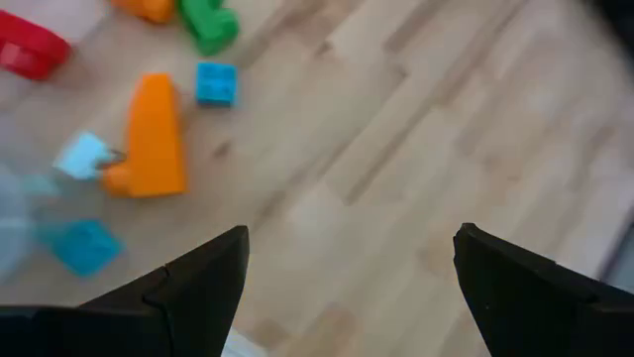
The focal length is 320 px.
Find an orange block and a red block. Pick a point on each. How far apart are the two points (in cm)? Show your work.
Orange block: pixel (149, 177), depth ≈ 24.3 cm
Red block: pixel (34, 50), depth ≈ 22.8 cm
Gap in the image plane ≈ 11.8 cm
Depth gap = 24.3 − 22.8 = 1.5 cm
Straight-line distance = √(gap in the image plane² + depth gap²) = √(11.8² + 1.5²) = 11.9 cm
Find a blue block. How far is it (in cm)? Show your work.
Location: (216, 75)
Edge pixels: (196, 84), (237, 84)
Span in the image = 237 − 196 = 41 px
Real span ≈ 3.3 cm
Depth = focal length × real span ÷ span in the image = 320 × 3.3 ÷ 41 = 25.8 cm
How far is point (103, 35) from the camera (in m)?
0.268
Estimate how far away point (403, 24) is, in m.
0.352
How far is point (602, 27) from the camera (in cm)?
44.1
